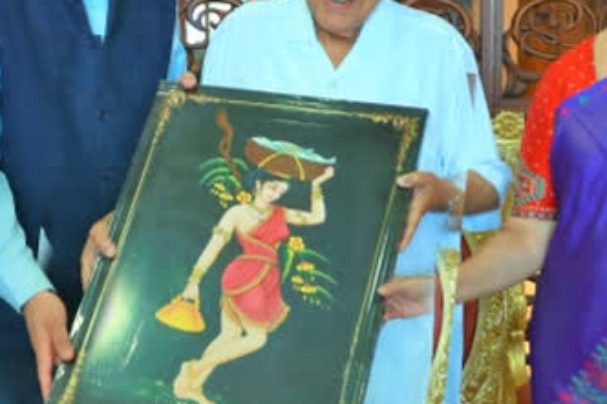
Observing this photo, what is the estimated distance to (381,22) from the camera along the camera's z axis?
1.94 metres

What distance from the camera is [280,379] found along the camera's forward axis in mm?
1560

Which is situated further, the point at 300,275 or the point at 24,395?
the point at 24,395

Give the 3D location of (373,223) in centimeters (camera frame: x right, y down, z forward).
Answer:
(10, 3, 166)

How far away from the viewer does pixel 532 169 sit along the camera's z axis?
6.47 ft

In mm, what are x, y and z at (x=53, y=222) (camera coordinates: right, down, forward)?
(-388, 32, 1929)

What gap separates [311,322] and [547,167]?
0.56 m

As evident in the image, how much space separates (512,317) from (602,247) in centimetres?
93

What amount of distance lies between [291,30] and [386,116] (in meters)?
0.30

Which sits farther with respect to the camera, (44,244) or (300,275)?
(44,244)

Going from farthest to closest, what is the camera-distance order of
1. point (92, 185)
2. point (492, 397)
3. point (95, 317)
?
point (492, 397) > point (92, 185) > point (95, 317)

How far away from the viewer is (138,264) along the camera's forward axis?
164 cm

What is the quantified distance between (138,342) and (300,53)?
1.90 feet

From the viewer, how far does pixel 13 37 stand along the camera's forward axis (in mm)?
1895

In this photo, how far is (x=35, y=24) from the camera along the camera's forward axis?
1904mm

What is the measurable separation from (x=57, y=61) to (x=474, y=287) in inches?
29.8

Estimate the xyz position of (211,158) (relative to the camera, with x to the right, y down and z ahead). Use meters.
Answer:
(-0.13, -0.06, 1.70)

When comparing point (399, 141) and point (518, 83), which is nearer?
point (399, 141)

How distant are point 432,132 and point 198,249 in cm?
51

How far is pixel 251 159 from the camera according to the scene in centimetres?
170

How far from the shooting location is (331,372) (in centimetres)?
157

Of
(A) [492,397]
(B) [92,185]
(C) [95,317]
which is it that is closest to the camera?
(C) [95,317]

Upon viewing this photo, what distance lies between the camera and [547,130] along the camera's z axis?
1.93 meters
